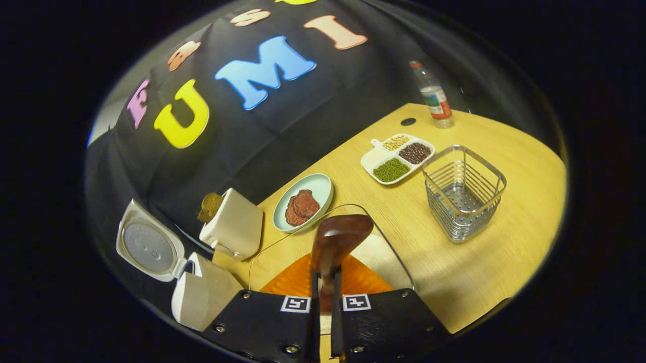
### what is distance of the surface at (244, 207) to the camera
0.47 m

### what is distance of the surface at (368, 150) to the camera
0.46 m

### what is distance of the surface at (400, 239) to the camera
0.22 m

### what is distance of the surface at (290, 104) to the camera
0.54 m

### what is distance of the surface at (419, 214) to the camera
0.23 m

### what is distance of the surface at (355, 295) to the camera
0.06 m

